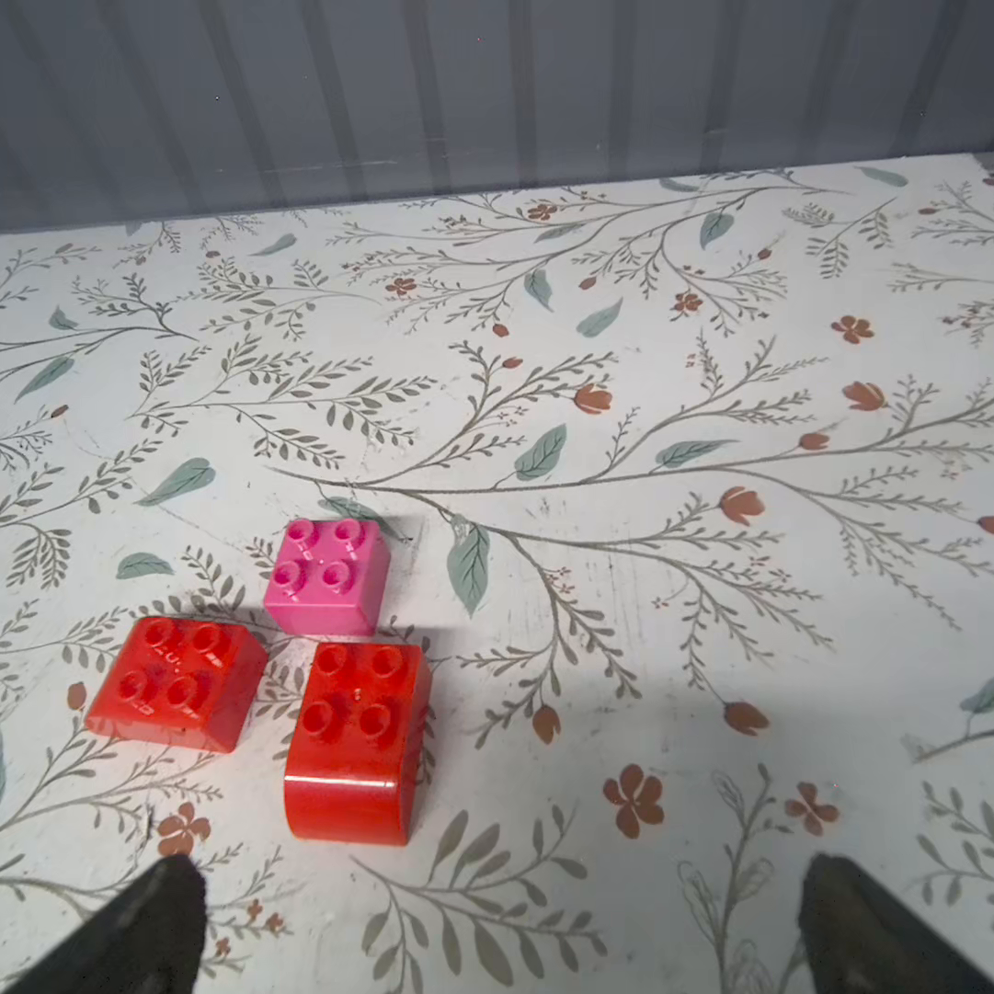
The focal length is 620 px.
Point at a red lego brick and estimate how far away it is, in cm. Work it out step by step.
Location: (178, 691)
Endpoints: (110, 672), (255, 692)
Size in the image = √((255 − 110)² + (692 − 672)²) = 146 px
Real size ≈ 4.4 cm
Distance from the camera = focal length × real size / size in the image = 620 × 4.4 / 146 = 18.7 cm
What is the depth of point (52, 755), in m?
0.194
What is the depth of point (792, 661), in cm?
18.9
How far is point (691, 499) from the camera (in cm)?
22.6
